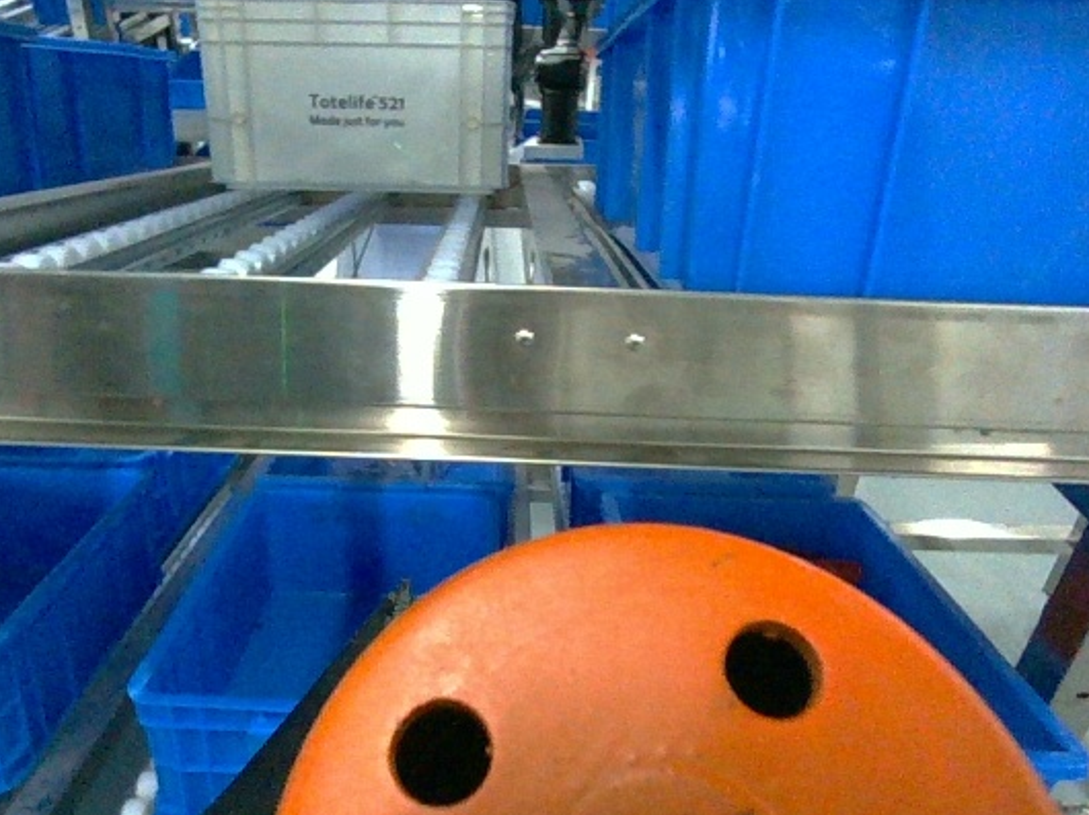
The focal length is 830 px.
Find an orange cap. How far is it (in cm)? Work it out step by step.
Location: (674, 729)
Opposite edges: (317, 717), (997, 717)
Apparent size = 997 - 317 = 680 px
Actual size ≈ 5.9 cm
Distance = focal length * actual size / apparent size = 830 * 5.9 / 680 = 7.2 cm
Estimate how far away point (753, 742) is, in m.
0.07
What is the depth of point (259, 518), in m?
1.07
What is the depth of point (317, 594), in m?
1.14
